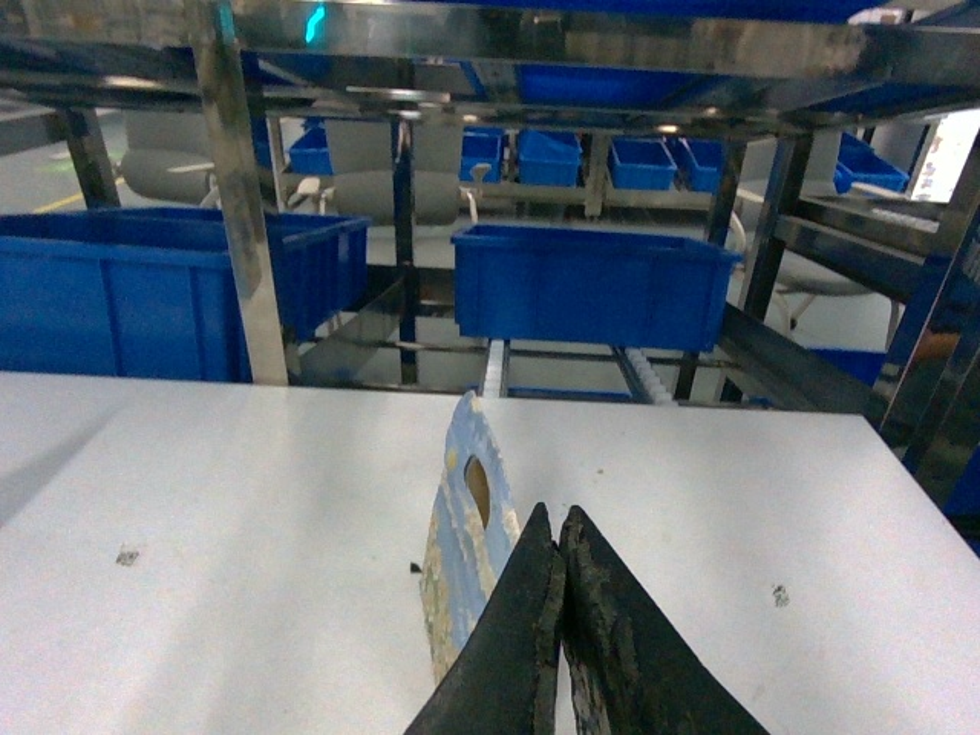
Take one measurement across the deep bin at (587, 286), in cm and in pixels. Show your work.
Physical size ≈ 43.7 cm
Endpoints: (457, 278), (724, 296)
Size in pixels = √((724 − 457)² + (296 − 278)²) = 268 px
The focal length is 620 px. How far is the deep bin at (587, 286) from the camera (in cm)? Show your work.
Distance from the camera = focal length × physical size / size in pixels = 620 × 43.7 / 268 = 101.1 cm
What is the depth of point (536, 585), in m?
0.078
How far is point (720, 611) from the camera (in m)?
0.425
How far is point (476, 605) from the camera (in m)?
0.302
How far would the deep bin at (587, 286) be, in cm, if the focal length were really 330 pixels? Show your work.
Distance from the camera = focal length × physical size / size in pixels = 330 × 43.7 / 268 = 53.8 cm
